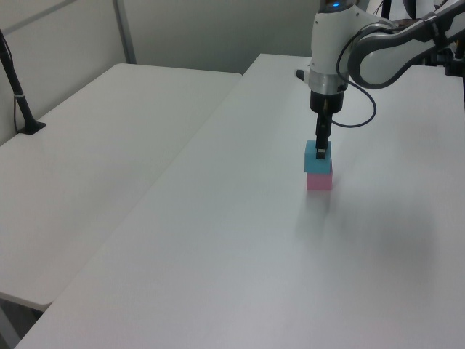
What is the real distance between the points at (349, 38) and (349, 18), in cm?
4.0
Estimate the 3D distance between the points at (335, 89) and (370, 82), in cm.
12.5
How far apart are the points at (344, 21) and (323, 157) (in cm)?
32.1
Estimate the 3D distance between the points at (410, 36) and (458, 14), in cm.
8.2
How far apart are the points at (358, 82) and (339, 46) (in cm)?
9.2
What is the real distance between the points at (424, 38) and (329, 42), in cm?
18.3
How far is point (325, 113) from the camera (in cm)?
100.1
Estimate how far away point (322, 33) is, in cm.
89.2
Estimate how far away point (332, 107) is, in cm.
99.2
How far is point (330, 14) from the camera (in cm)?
86.9
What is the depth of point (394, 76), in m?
0.831
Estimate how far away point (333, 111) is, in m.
0.999
